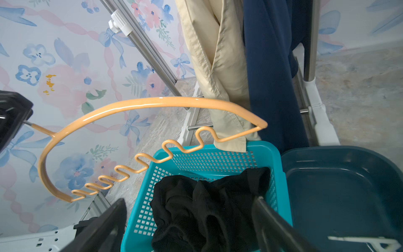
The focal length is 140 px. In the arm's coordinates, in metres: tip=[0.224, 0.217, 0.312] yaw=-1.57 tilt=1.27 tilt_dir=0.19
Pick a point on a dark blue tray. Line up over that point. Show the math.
Dark blue tray: pixel (338, 185)
Where the gripper would land: (268, 249)
Error right in the picture ≈ 0.158 m
Error up in the picture ≈ 0.087 m
Picture right, in the arm's axes = (cos(yaw), sin(yaw)) = (cos(-1.57), sin(-1.57)) = (0.001, -1.000)
Picture up, in the arm's axes = (-sin(yaw), cos(yaw)) = (1.000, 0.001)
Move = error right × picture right + error up × picture up = 0.158 × (0.001, -1.000) + 0.087 × (1.000, 0.001) = (0.087, -0.158) m
Target = tip + move = (0.224, 0.217) + (0.087, -0.158) = (0.311, 0.059) m
Length of the move = √(0.087² + (-0.158)²) = 0.180 m
Already lined up (within 0.02 m)? 0.180 ≥ 0.02, so no
